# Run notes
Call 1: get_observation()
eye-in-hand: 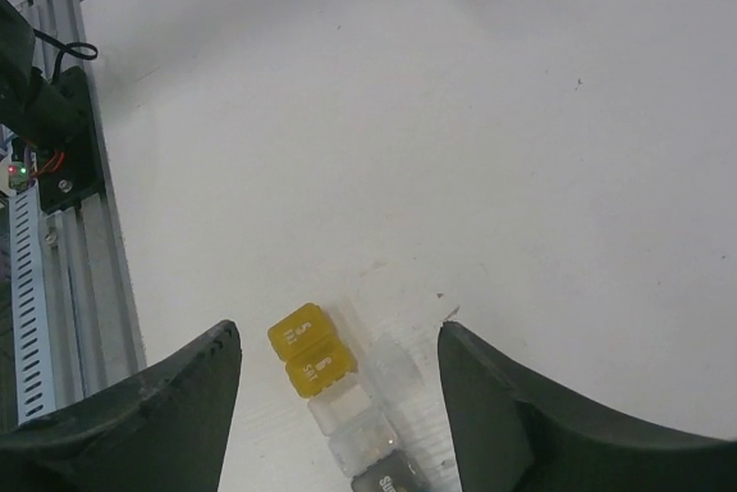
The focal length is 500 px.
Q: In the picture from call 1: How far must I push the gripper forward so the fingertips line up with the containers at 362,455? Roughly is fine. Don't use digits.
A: Thirty millimetres.
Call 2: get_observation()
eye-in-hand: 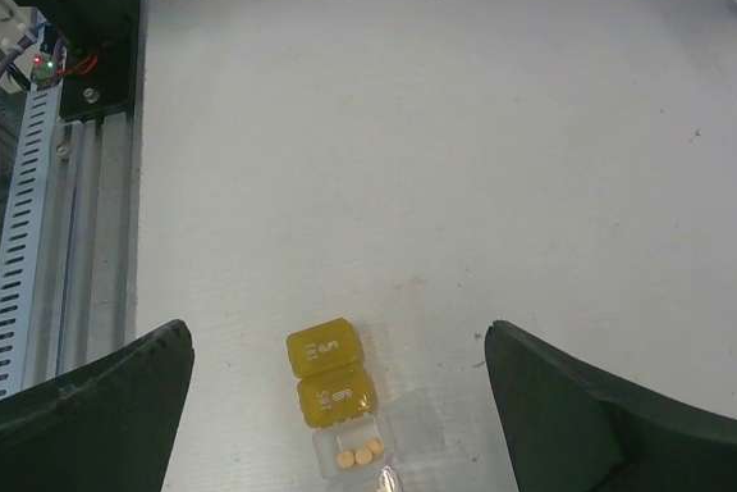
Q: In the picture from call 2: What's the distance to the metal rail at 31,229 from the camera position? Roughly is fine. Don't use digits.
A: Four hundred fourteen millimetres.
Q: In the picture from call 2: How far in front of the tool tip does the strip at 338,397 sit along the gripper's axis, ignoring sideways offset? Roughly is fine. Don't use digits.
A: Forty-five millimetres.
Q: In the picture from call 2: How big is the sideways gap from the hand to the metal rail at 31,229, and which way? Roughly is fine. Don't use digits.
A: Left: two hundred sixty-two millimetres.
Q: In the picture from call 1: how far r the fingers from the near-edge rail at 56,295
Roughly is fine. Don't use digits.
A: Four hundred fourteen millimetres.
